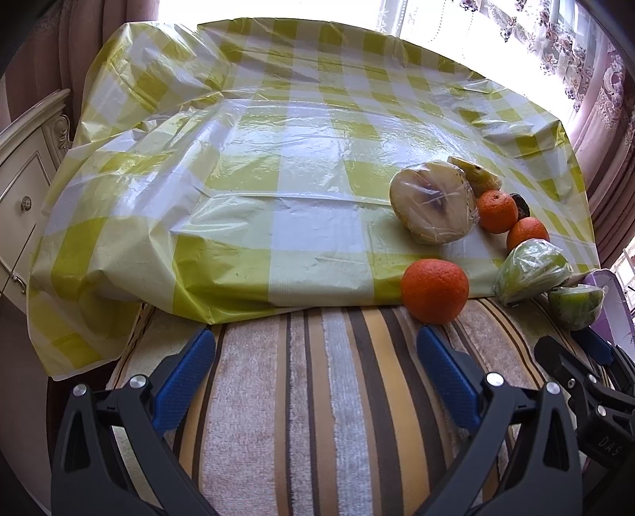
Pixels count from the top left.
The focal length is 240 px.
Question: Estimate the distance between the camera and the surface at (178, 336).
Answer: 0.108 metres

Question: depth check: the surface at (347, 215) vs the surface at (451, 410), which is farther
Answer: the surface at (347, 215)

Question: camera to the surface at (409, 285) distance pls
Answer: 0.112 metres

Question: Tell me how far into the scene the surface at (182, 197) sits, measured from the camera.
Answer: 0.139 metres

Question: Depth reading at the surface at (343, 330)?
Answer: 0.115 metres

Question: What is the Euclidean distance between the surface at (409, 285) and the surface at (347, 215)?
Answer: 0.073 metres

